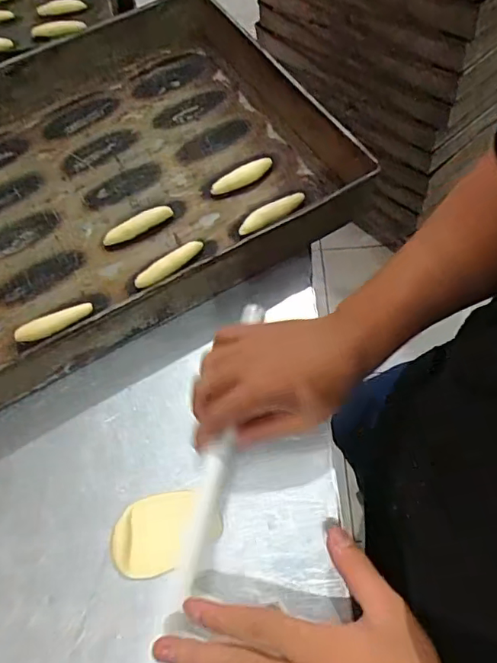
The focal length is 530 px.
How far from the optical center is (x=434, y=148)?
44.19 inches

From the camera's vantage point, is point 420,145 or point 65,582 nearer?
point 65,582

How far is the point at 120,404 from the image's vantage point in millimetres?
440

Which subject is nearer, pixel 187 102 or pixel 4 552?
pixel 4 552

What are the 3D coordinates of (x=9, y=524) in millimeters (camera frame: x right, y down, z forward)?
(-183, 148, 404)

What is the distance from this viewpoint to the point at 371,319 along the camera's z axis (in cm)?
36.7

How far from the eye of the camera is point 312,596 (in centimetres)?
36.1

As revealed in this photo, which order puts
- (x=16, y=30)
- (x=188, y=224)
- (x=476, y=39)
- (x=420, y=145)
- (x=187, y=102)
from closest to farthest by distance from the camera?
1. (x=188, y=224)
2. (x=187, y=102)
3. (x=16, y=30)
4. (x=476, y=39)
5. (x=420, y=145)

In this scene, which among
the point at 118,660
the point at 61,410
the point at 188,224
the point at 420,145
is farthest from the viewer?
the point at 420,145

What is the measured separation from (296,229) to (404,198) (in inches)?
35.24

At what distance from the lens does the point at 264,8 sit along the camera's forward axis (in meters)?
1.215

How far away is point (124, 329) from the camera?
1.470 feet

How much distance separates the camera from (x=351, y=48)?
3.586 feet

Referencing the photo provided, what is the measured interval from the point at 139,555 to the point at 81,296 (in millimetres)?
237

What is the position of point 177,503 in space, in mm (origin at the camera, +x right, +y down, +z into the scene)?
(-53, 128, 393)

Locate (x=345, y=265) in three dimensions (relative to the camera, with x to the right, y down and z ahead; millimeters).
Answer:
(242, -164, 1315)

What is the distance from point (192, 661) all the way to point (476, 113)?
116.2 cm

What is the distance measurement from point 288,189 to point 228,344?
0.214 metres

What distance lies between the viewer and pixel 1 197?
1.816 ft

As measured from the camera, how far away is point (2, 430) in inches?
17.06

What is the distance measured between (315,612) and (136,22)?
0.617 metres

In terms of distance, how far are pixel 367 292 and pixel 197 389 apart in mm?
142
